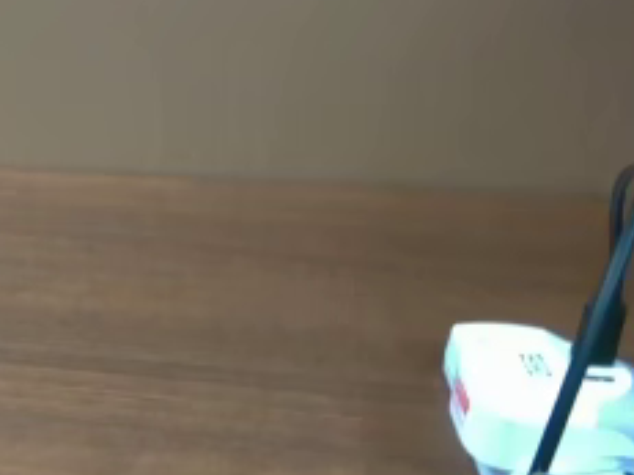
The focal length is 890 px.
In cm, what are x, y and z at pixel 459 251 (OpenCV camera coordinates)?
(8.2, 0.8, 57.8)

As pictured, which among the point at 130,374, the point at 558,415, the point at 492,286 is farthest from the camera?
the point at 492,286

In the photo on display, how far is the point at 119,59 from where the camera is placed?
0.593m

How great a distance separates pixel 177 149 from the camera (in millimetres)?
628

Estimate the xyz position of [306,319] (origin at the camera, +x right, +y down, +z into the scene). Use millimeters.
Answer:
(-8, 43, 485)

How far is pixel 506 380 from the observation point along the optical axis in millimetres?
362

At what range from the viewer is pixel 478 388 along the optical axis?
1.197 ft

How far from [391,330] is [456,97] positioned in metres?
0.214

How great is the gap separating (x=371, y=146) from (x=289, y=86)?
0.073m

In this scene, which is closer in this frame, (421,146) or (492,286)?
(492,286)

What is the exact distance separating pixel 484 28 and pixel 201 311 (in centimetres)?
27.9

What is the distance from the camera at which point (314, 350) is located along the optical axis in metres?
0.462

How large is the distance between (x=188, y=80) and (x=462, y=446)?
1.030 ft

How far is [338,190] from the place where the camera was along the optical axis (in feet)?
2.100

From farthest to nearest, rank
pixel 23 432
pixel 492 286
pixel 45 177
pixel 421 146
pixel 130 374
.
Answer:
1. pixel 421 146
2. pixel 45 177
3. pixel 492 286
4. pixel 130 374
5. pixel 23 432

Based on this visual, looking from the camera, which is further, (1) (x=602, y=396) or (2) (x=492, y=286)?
(2) (x=492, y=286)

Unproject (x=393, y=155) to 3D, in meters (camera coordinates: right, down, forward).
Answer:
(0.050, -0.058, 0.651)

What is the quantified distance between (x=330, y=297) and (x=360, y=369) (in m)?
0.065

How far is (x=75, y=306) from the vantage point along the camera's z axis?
46.9cm

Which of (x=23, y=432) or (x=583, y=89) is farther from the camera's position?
(x=583, y=89)

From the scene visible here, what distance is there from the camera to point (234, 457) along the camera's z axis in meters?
0.382

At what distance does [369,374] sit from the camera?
0.450 meters

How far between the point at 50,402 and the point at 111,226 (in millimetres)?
182
